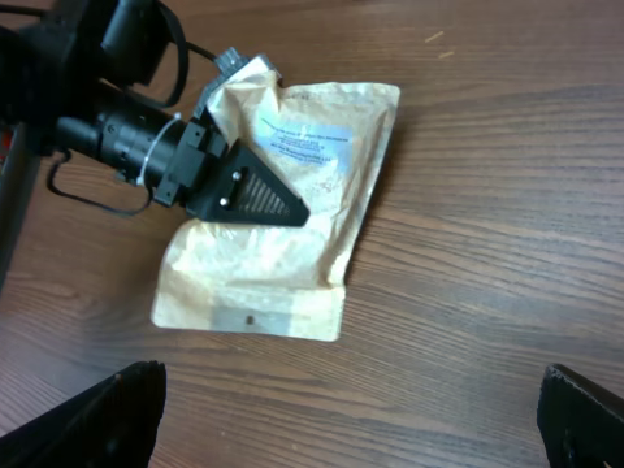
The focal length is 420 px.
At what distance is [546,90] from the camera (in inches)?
12.79

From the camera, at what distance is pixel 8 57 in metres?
0.26

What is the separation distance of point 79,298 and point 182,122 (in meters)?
0.35

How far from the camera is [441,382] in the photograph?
13.06 inches

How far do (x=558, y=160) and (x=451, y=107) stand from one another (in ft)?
0.33

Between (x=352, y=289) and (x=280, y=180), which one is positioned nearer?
(x=280, y=180)

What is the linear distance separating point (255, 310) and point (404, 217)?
165mm

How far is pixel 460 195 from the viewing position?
1.136 ft

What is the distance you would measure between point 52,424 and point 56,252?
2.009 feet

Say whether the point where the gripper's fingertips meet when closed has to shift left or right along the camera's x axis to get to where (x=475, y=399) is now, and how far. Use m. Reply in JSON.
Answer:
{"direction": "right", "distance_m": 0.119}

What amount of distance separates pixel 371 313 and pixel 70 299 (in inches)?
16.27

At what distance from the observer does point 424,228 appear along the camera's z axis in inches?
14.07

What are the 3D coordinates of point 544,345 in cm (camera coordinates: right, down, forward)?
(17.3, 8.3, 30.0)

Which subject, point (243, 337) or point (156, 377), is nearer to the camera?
point (156, 377)

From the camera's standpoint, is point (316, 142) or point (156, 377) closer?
point (156, 377)

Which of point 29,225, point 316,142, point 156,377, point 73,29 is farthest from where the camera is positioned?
point 29,225

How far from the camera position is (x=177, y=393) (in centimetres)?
46.0

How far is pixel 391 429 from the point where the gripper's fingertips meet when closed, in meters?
0.29

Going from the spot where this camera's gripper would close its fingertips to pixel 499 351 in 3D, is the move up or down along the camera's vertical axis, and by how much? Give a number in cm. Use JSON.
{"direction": "down", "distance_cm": 5.7}

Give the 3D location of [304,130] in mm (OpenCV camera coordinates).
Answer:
(-5, -83, 342)

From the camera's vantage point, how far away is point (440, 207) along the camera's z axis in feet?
1.16

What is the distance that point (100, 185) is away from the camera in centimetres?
57.7

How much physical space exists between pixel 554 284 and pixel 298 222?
204 mm

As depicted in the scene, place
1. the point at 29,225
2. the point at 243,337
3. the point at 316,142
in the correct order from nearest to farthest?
the point at 316,142 < the point at 243,337 < the point at 29,225

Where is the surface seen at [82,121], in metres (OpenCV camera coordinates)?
(-0.160, -0.079, 0.309)

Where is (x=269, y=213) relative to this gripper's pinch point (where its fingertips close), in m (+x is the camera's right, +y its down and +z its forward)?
(-0.041, -0.050, 0.244)

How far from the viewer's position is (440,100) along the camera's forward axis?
36.8cm
